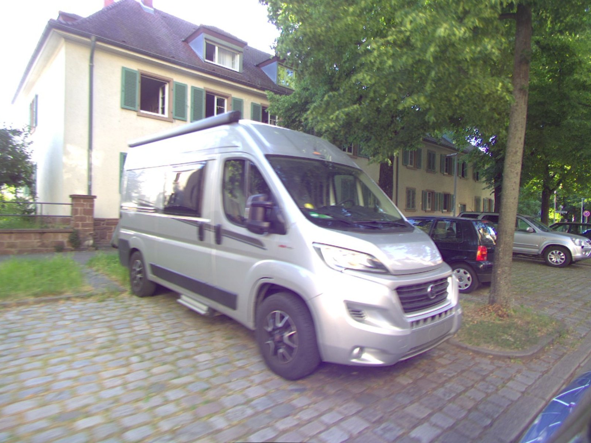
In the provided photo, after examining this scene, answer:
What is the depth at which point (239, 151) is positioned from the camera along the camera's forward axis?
3874 millimetres

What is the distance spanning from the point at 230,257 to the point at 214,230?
0.41 metres

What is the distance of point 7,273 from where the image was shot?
18.0 ft

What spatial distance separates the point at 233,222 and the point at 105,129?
10179 millimetres

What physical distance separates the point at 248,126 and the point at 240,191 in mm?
750

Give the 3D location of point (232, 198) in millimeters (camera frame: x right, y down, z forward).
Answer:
(-732, -253, 4223)

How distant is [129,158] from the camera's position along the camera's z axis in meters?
6.13

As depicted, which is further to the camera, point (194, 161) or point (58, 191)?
point (58, 191)

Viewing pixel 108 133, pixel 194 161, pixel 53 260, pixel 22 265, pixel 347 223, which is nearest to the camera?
pixel 347 223

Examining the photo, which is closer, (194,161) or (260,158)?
(260,158)

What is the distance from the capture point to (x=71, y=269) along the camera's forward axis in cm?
603

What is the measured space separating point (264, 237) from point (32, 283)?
4.26 m

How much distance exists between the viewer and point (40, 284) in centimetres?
536

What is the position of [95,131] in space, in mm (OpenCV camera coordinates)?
(-6544, -2814, 11493)

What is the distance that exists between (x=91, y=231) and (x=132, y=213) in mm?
6733

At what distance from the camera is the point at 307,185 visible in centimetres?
518

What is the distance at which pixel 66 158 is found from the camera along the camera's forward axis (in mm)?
10953

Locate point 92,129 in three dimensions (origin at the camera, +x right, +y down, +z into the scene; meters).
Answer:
(-6.59, -2.89, 11.43)

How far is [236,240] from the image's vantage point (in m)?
3.76

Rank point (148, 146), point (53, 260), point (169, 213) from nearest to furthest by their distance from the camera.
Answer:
point (169, 213), point (148, 146), point (53, 260)

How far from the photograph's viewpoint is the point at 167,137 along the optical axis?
5.17 meters

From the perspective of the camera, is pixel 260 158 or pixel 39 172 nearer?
pixel 260 158

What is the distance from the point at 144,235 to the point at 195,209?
5.43 ft
